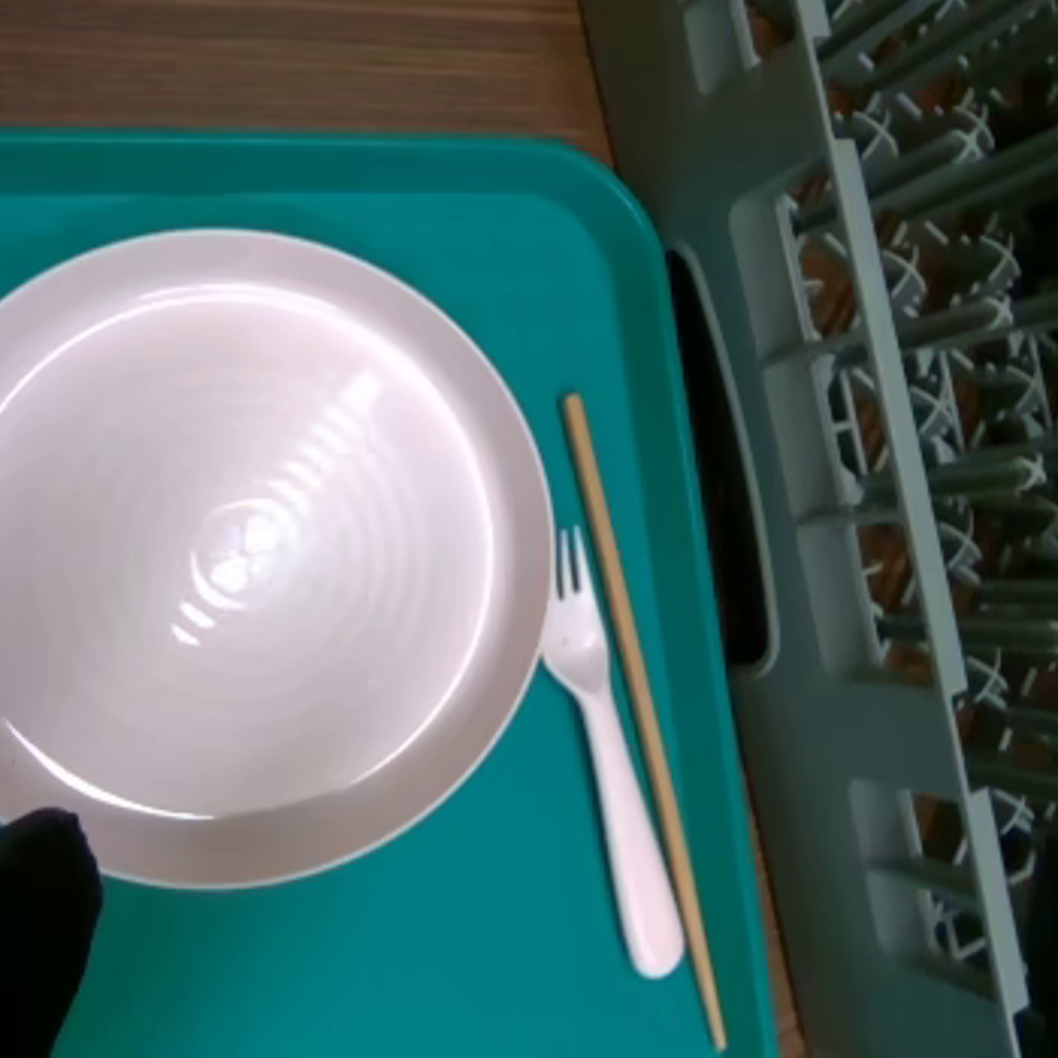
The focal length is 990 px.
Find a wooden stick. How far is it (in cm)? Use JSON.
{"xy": [572, 403], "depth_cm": 33.8}
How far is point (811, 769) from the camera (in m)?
0.331
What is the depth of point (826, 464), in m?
0.308
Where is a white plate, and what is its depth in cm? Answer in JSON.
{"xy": [216, 530], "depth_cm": 29.0}
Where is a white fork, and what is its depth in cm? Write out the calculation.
Pixel: (572, 630)
Endpoints: (556, 575), (658, 976)
Size in the image = √((658 − 556)² + (976 − 575)²) = 414 px
Actual size ≈ 14.3 cm
Depth = focal length × actual size ÷ size in the image = 990 × 14.3 ÷ 414 = 34.2 cm
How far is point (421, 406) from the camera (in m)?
0.313
